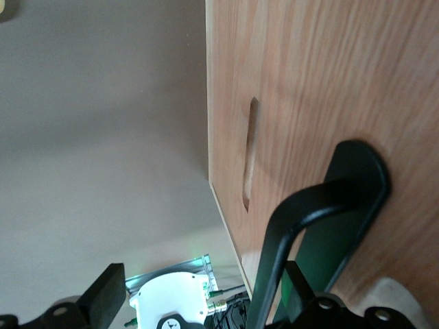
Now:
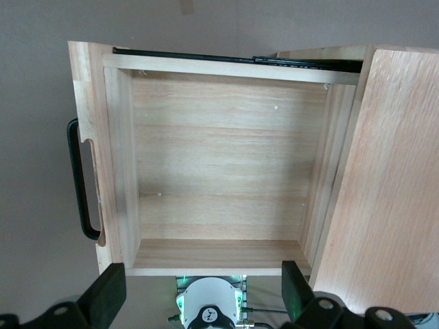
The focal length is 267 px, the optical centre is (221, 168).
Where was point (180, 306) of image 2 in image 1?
[135, 310]
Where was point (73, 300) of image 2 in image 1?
on the gripper
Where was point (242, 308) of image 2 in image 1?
[210, 293]
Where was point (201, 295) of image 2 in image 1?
[158, 301]
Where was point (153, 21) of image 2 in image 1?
out of view
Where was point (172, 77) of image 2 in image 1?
out of view
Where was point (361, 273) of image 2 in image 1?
out of view
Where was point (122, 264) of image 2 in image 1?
on the gripper
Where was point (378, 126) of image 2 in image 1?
out of view
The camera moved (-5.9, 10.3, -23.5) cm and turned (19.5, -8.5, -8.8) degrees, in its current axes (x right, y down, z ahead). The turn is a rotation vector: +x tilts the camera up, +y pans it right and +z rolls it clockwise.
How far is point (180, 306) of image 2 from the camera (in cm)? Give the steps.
In image 1: (135, 310)
Lens distortion: small
Corrected for the turn = (135, 310) rotated by (-19.5, 8.5, 8.8) degrees = (127, 429)
Shift in y = 429 − 306 = 123 px
Pixels from centre = 429 − 168 = 261 px
Depth = (focal length × move down − pixels from centre × move ahead) / shift = (267 × 10.3 − 261 × (-23.5)) / 123 = (2750.1 − (-6133.5)) / 123 = 8883.6 / 123 = 72.2 cm
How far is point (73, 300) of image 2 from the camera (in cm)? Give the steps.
In image 1: it moves with the camera, so can't triangulate
Depth by eye ≈ 73.5 cm
